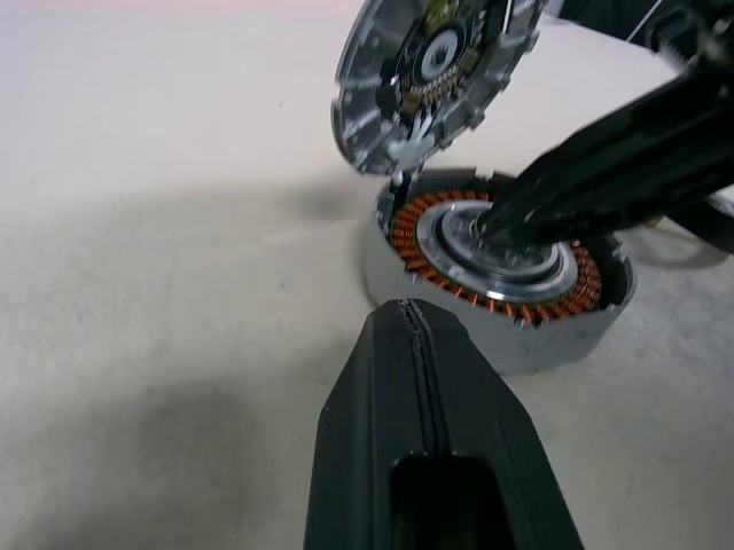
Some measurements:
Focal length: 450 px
Who's farther from the camera here, the lid at x=443, y=75 or the spot at x=404, y=201? Answer: The spot at x=404, y=201
Who's farther from the camera here, the spot at x=194, y=529 or the spot at x=2, y=211? Answer: The spot at x=2, y=211
Who's farther from the camera here, the spot at x=729, y=306 or the spot at x=39, y=470? Answer: The spot at x=729, y=306
Camera distance of the spot at x=356, y=36? Answer: 114 mm
I want to know how far the spot at x=164, y=445 is from the camera. Answer: 112 mm
